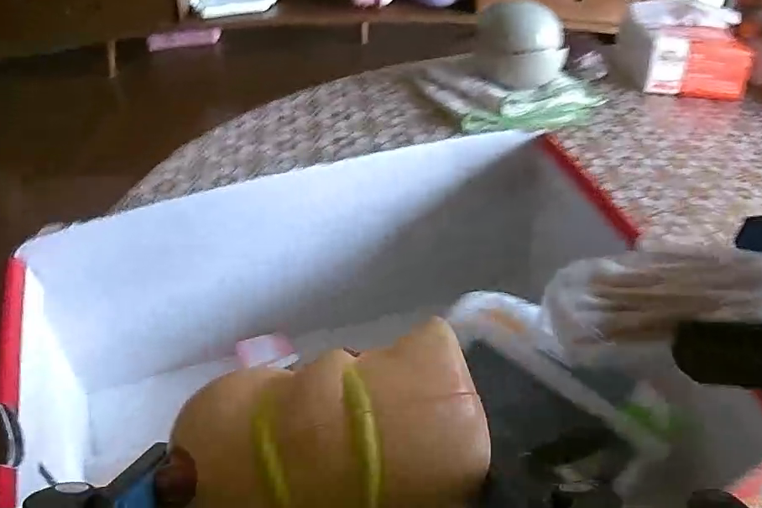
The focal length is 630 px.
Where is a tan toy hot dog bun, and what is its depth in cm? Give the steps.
Location: (339, 442)
Edges: (188, 485), (484, 410)
Apparent size = sqrt((484 - 188)**2 + (485 - 410)**2) = 305 px
Real size ~ 5.9 cm
Distance from the camera = focal length * real size / apparent size = 630 * 5.9 / 305 = 12.2 cm
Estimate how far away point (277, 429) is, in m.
0.118
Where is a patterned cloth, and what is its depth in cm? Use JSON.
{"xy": [708, 165], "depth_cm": 48.3}
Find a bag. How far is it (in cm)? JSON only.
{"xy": [666, 291], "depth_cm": 14.0}
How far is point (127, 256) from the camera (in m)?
0.296
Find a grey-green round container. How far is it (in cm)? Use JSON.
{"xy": [524, 44], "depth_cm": 51.7}
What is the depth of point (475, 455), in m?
0.115
